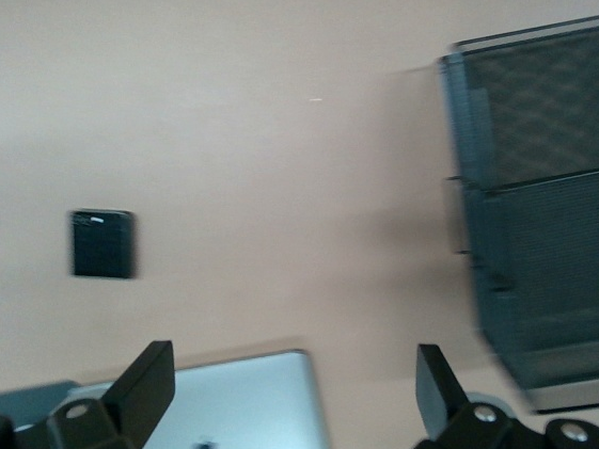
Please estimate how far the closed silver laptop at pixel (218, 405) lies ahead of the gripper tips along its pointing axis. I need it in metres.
Roughly 0.333 m.

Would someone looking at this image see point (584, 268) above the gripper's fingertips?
Yes.

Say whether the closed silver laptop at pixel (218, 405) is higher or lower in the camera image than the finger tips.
Lower.

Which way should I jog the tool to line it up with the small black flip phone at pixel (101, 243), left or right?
Left.

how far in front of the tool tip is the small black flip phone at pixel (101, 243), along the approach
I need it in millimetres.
Roughly 334 mm.

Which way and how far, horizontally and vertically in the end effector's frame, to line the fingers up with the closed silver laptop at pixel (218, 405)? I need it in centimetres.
12.3 cm to the left, 23.6 cm down.

